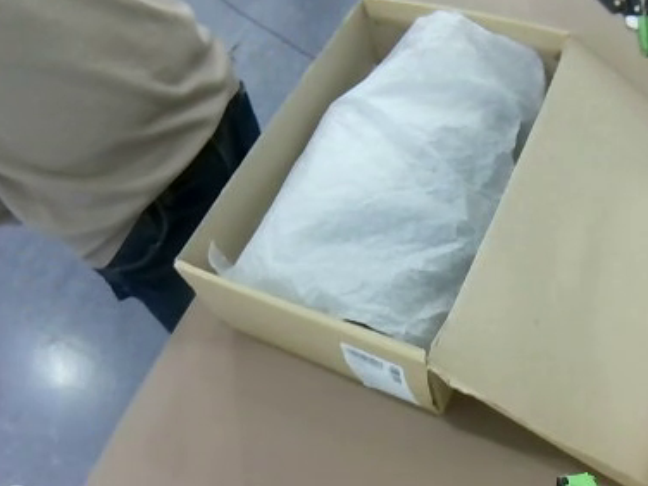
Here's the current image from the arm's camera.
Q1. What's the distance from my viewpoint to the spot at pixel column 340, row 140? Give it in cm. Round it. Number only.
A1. 50

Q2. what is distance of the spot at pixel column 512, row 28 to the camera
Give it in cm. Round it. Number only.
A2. 54

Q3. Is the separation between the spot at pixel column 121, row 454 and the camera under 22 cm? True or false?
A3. false

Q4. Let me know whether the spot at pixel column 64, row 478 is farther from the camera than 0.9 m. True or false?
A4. true

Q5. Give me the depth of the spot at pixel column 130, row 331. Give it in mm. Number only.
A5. 1792

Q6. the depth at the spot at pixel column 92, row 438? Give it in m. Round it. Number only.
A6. 1.63

